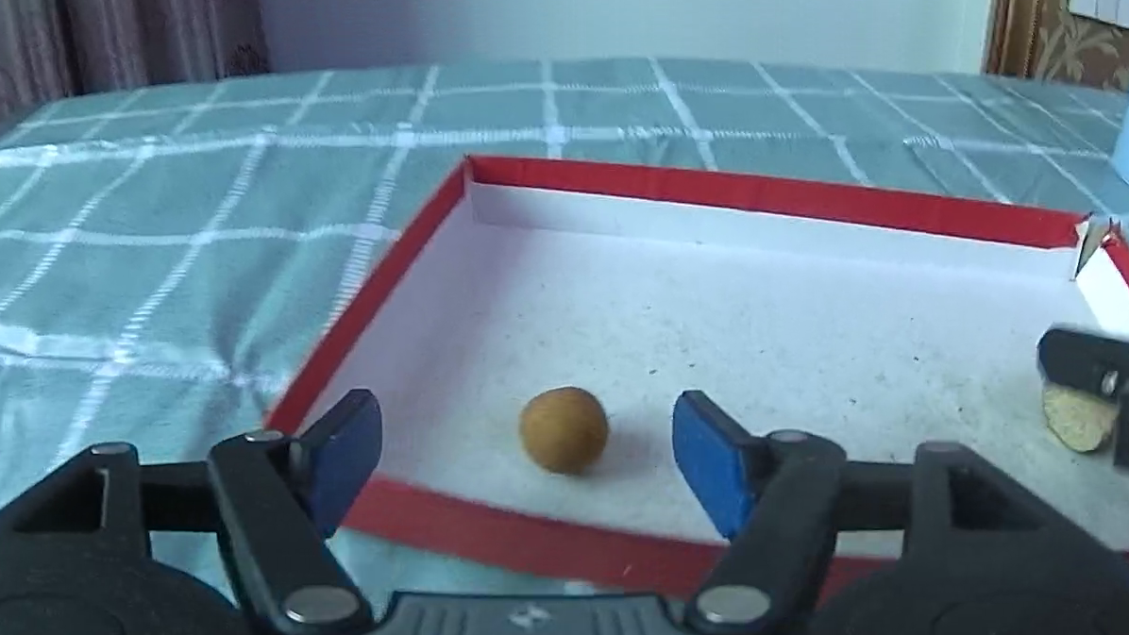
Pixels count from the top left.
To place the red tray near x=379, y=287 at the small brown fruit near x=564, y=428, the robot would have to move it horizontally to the right in the image.
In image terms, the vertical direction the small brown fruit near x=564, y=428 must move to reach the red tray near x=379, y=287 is up.
